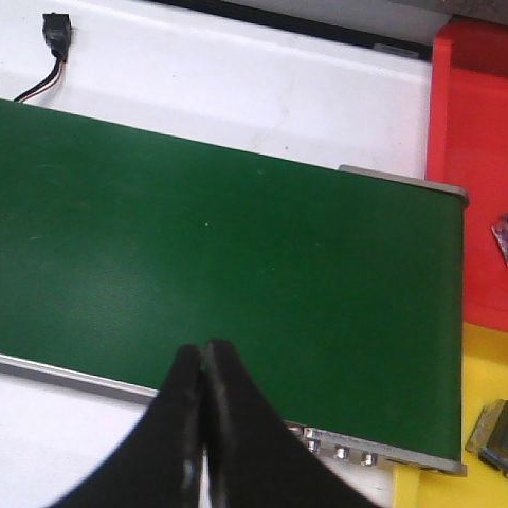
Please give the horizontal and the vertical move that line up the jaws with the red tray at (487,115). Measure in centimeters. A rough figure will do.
22 right, 2 up

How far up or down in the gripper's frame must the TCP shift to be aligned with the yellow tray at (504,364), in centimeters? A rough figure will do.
12 down

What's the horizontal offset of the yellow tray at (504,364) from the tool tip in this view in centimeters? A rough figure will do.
19 right

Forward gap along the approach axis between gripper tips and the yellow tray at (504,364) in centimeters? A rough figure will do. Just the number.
19

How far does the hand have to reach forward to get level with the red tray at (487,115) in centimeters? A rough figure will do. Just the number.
33

